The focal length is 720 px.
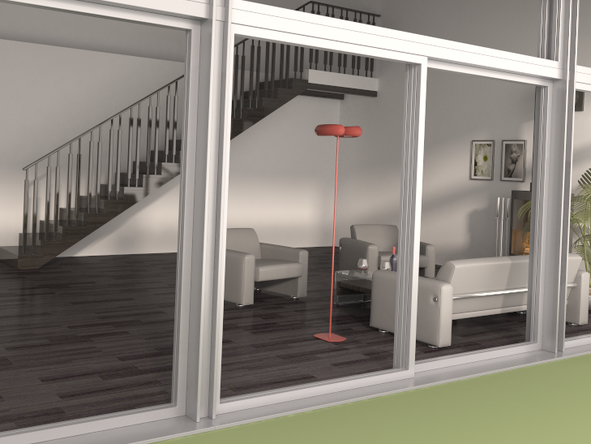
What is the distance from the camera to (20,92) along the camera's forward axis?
32.0 ft

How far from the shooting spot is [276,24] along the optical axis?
13.5 ft

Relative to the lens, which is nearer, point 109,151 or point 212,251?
point 212,251

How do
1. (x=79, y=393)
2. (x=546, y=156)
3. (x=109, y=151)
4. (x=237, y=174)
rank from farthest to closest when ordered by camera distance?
(x=237, y=174) → (x=109, y=151) → (x=546, y=156) → (x=79, y=393)

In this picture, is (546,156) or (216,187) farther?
(546,156)

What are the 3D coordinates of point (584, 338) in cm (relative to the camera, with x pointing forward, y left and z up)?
(624, -244, -98)

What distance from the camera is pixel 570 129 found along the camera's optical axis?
585 cm

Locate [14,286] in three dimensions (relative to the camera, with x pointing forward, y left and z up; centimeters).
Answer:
(782, 306, -70)

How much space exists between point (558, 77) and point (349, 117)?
7264 mm

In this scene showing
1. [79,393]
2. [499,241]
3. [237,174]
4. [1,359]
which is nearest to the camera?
[79,393]

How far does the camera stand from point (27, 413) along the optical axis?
4.05 meters

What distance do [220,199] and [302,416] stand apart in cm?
135

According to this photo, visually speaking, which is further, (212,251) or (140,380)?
(140,380)

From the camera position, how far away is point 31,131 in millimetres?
9874

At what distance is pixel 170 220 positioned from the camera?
11283 mm

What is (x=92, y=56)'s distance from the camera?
33.8ft

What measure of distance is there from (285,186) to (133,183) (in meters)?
3.22

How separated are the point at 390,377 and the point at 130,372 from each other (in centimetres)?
175

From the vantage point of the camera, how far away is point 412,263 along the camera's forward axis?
195 inches

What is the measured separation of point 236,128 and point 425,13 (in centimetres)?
361

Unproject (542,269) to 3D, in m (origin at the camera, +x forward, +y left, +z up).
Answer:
(5.95, -2.01, -0.38)

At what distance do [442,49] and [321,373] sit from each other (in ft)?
7.87

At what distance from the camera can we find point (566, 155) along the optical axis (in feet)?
19.3
